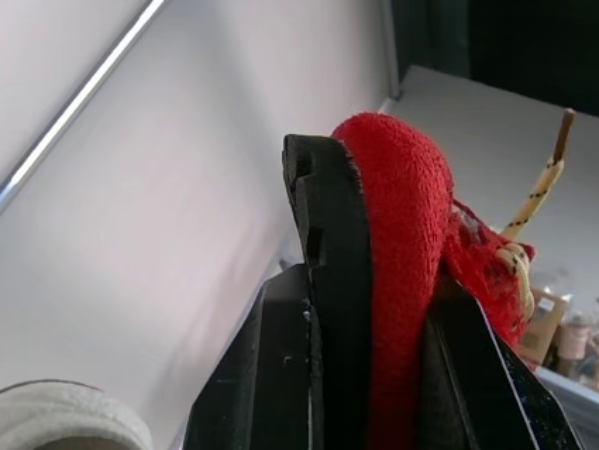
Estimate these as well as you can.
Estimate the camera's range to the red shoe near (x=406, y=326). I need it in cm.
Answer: 8 centimetres
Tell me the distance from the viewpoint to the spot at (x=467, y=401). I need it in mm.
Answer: 63 millimetres
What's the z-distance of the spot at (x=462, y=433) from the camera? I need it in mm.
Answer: 61 millimetres
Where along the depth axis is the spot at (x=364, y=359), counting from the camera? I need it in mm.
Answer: 76 millimetres
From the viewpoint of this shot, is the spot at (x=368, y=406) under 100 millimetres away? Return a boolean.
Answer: true
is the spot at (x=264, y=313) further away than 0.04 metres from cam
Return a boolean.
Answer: true
